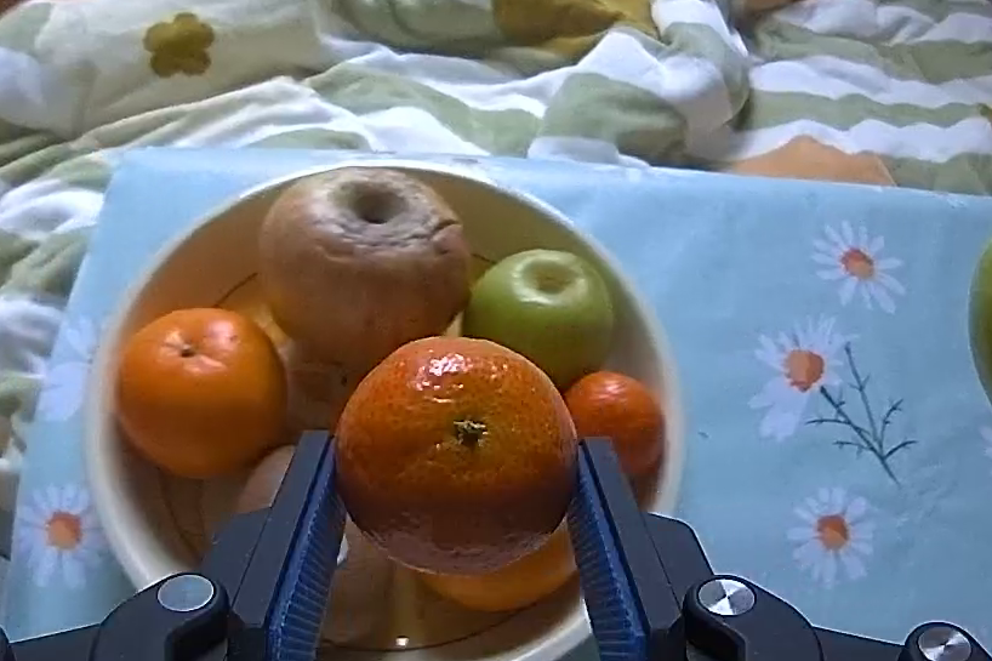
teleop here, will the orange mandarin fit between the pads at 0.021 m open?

Nope.

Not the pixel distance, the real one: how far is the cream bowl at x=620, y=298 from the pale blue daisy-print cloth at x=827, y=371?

0.108 m.

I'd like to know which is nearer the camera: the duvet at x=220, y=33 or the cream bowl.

The cream bowl.

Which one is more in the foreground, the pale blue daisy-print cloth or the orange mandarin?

The orange mandarin.

